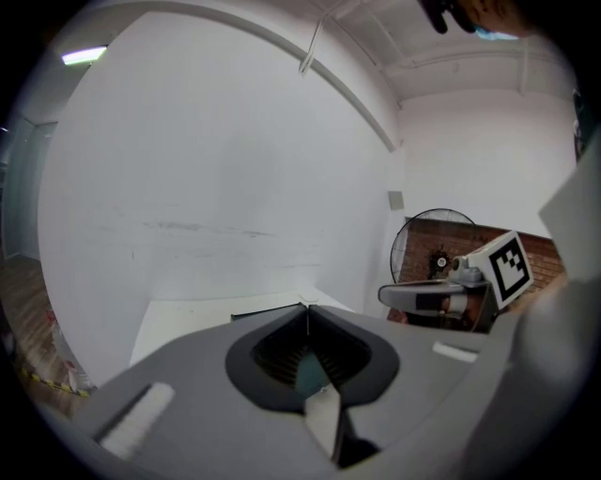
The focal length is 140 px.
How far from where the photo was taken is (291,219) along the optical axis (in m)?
0.656

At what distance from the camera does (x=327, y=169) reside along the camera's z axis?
29.11 inches

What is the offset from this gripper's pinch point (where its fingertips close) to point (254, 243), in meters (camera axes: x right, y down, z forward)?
(-0.206, -0.038, 0.455)

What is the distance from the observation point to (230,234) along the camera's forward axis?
0.505 meters

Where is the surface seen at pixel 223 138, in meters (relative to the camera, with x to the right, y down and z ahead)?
(-0.293, -0.377, 0.418)

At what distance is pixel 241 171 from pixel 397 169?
1.503 m

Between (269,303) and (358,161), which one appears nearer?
(269,303)

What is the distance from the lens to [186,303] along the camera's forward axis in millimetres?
413

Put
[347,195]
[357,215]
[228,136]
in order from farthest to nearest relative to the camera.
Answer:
[357,215], [347,195], [228,136]

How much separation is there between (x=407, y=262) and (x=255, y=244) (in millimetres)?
1582

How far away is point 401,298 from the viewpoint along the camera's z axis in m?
0.146

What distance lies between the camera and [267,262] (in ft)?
2.013

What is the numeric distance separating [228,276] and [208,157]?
0.452 metres

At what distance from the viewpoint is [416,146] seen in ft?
3.817

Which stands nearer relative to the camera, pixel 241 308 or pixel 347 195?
pixel 241 308

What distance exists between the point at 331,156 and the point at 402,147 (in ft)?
4.204

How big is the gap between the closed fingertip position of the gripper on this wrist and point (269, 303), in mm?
530

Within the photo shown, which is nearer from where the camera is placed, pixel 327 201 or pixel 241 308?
pixel 241 308

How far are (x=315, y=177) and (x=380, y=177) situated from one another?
32.61 inches

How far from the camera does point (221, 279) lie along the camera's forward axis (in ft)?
1.652

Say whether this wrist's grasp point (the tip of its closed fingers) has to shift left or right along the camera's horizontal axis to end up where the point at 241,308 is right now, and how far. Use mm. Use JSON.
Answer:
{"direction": "left", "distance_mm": 239}

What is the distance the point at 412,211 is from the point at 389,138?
2.531 ft

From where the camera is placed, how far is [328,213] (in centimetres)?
79.4

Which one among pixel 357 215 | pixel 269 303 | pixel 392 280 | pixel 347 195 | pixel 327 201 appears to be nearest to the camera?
pixel 269 303

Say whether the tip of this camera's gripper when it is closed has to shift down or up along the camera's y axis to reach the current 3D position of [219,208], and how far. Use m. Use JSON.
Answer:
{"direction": "up", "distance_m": 0.166}

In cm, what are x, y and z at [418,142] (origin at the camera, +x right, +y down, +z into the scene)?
(131.5, -109.9, 114.4)

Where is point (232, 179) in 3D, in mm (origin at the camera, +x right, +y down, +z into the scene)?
(-259, -225, 474)
